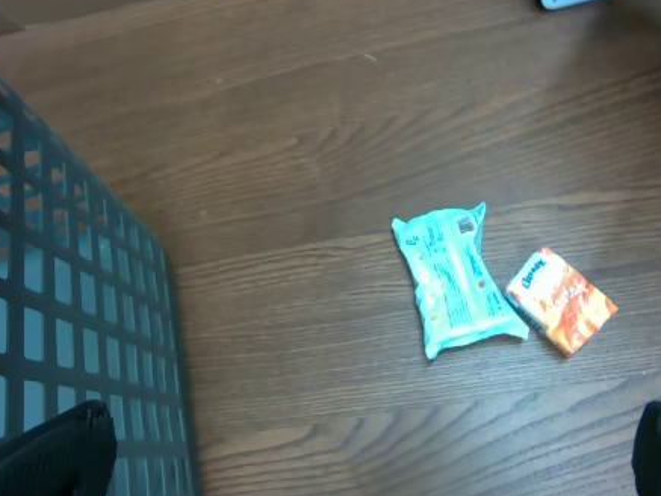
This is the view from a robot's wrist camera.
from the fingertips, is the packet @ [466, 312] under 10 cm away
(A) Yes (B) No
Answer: B
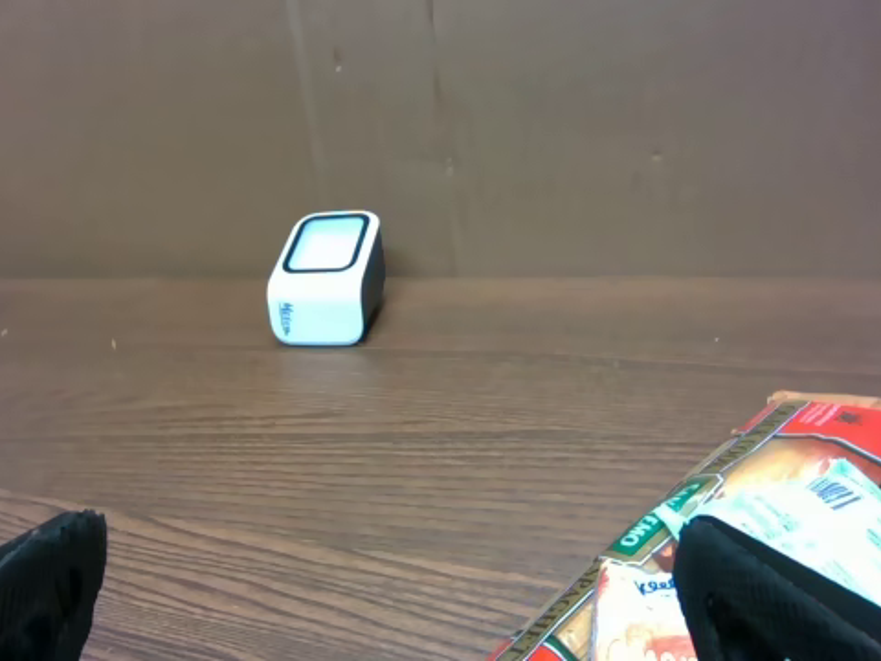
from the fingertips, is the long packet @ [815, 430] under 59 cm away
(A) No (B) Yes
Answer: B
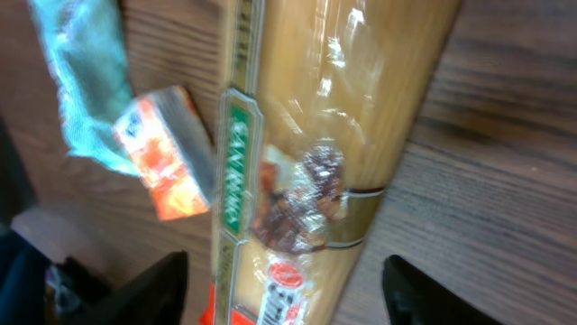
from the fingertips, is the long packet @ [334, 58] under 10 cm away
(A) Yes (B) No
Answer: A
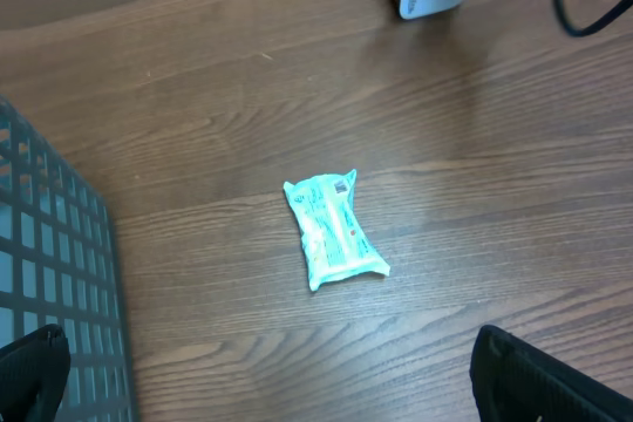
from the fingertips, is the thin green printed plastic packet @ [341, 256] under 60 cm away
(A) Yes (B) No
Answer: A
